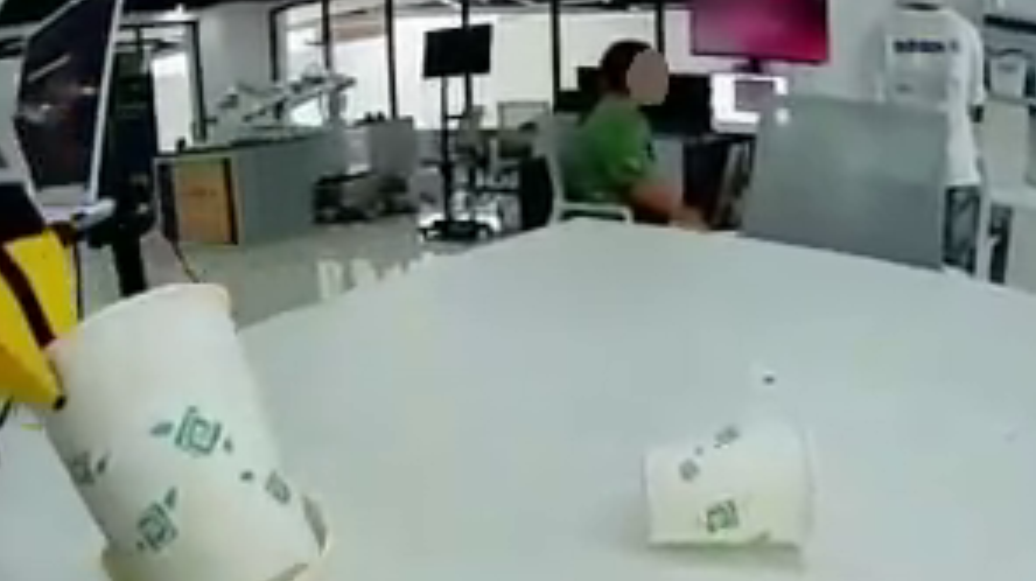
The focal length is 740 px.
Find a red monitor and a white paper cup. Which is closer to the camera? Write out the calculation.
Red monitor: pixel (747, 15), depth ≈ 259.2 cm
White paper cup: pixel (729, 488), depth ≈ 33.8 cm
Depths: 33.8 < 259.2
Closer: white paper cup
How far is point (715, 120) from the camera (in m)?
2.867
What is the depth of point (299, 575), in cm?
19.4
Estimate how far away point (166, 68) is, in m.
4.944
